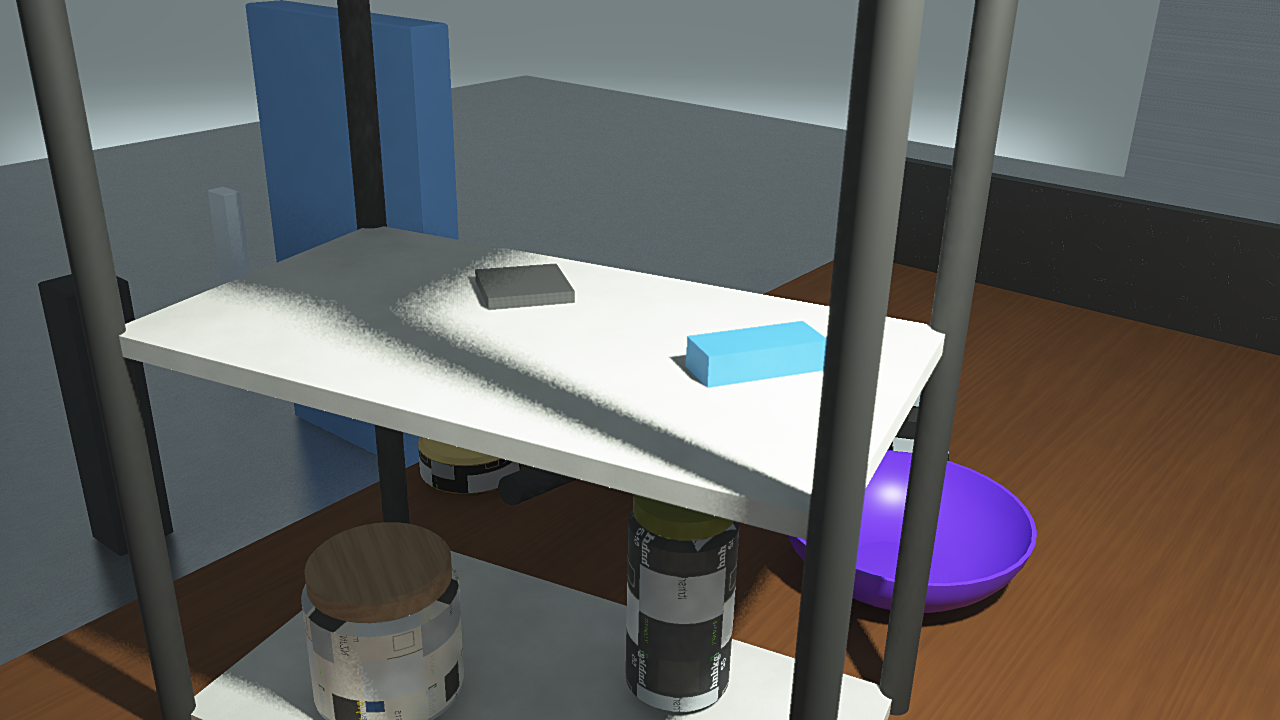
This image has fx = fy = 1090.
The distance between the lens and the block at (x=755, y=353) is 506 mm.
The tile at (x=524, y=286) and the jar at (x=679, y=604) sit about 198 mm from each other.
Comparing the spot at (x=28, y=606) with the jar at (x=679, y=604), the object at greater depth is the spot at (x=28, y=606).
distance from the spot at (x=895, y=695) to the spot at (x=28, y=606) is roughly 1770 mm
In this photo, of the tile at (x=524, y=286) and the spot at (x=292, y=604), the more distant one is the spot at (x=292, y=604).
